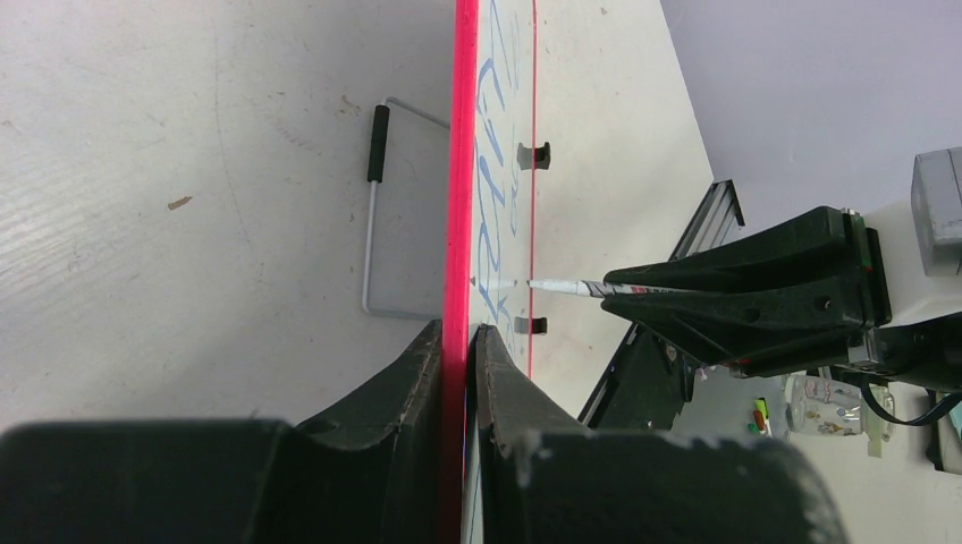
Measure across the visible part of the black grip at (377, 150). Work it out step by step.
Actual size ≈ 5.4 cm
Endpoints: (374, 180), (382, 104)
Size in pixels = √((382 - 374)² + (180 - 104)²) = 76 px
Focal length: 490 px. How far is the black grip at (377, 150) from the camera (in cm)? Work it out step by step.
Distance from the camera = focal length × actual size / size in pixels = 490 × 5.4 / 76 = 34.8 cm
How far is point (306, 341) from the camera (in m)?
0.295
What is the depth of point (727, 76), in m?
0.753
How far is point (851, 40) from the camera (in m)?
0.647
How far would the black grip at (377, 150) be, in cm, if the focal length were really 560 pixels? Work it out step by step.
Distance from the camera = focal length × actual size / size in pixels = 560 × 5.4 / 76 = 39.8 cm
